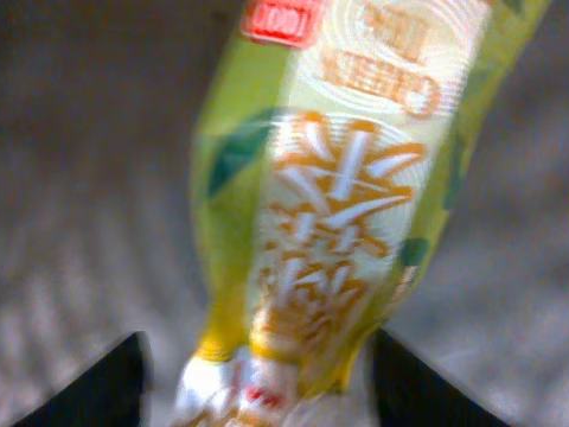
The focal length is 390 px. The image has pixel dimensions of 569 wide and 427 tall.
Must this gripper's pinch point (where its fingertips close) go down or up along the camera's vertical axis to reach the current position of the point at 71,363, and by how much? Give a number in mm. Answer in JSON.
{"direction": "down", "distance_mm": 20}

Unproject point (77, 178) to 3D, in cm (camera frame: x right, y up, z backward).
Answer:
(-6.6, 1.1, -11.8)

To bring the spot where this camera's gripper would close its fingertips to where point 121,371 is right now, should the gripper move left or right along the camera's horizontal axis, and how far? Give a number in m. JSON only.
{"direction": "left", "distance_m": 0.025}

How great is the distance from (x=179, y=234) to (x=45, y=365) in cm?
7.4

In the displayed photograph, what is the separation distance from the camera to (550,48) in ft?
0.335

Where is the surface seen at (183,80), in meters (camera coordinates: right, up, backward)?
(-0.030, 0.039, -0.110)

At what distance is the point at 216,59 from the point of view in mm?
109

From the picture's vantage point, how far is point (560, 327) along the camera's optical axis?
11.4 cm

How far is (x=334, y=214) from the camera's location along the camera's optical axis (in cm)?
6.6

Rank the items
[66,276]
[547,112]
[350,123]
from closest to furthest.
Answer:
1. [350,123]
2. [547,112]
3. [66,276]

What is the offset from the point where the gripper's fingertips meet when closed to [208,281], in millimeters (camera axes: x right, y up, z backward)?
(-18, 12, -26)

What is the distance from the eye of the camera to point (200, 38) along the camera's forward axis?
0.108m

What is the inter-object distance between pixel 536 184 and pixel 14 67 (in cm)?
15.5

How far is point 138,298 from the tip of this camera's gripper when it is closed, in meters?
0.052

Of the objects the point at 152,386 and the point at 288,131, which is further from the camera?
the point at 152,386

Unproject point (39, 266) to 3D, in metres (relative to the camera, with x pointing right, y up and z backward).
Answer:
(-0.083, -0.018, -0.125)

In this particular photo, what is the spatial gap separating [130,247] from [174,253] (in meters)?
0.015

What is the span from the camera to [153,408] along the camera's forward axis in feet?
0.435

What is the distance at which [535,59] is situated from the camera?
0.103 metres

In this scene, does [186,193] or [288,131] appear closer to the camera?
[288,131]

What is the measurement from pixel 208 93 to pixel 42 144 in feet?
0.185

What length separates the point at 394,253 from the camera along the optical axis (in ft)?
0.225

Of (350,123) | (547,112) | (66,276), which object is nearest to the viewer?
(350,123)

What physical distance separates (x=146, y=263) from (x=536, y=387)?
12.5cm

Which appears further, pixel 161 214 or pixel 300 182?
pixel 161 214

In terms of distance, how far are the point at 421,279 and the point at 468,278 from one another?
13 mm

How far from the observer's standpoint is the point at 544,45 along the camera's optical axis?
102 mm
